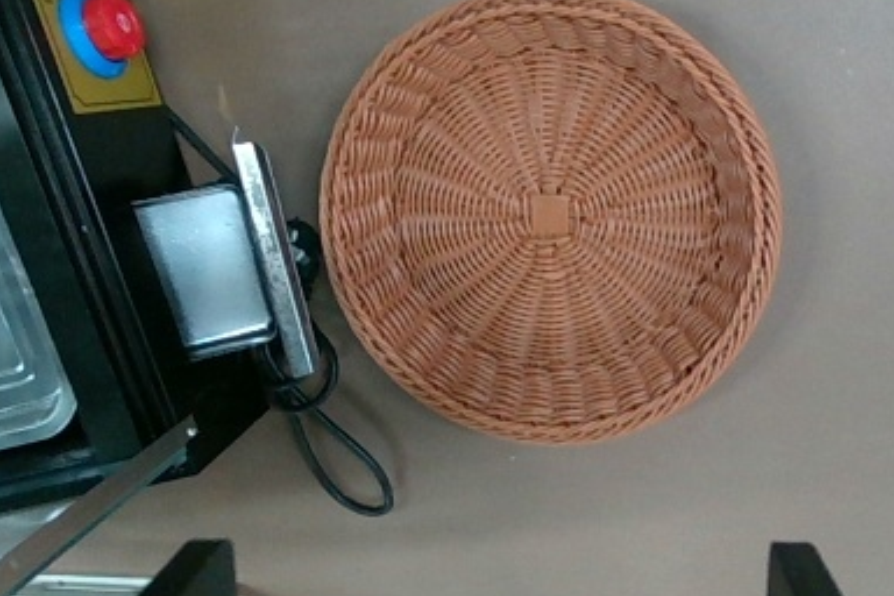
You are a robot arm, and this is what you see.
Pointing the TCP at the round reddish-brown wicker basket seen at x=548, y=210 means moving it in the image up.
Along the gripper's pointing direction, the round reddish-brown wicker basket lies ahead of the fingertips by 444 millimetres.
